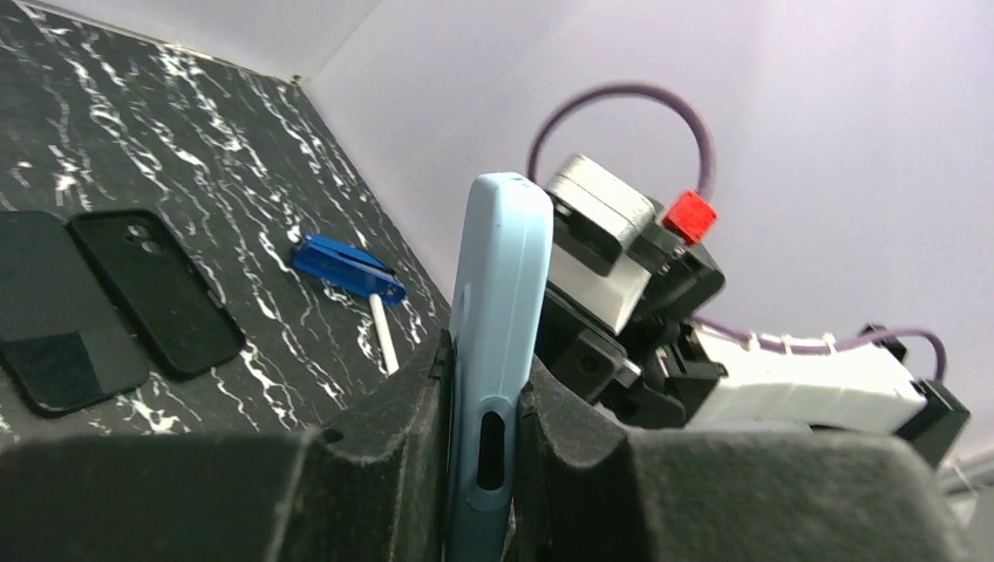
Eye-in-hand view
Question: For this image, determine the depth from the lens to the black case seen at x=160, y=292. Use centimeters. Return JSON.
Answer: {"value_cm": 41}

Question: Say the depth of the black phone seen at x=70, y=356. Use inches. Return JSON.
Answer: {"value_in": 13}

